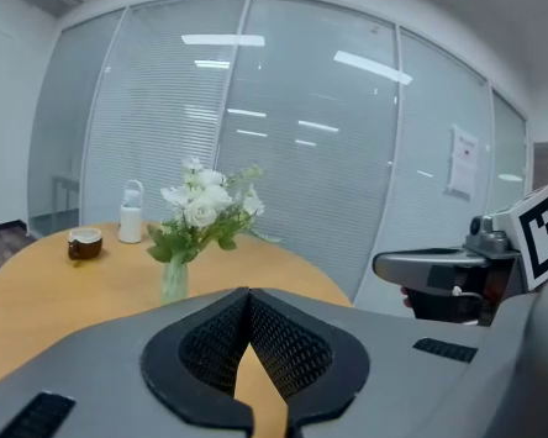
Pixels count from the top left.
What depth would a depth sensor at the camera report for point (217, 77)? [centimeters] Digits only.
=> 89.6
At what distance from the camera does point (268, 198) appear? [centimeters] Digits only.
=> 106.7
From the camera, how far is the flowers at (206, 202)? [centimeters] Digits only.
=> 22.8
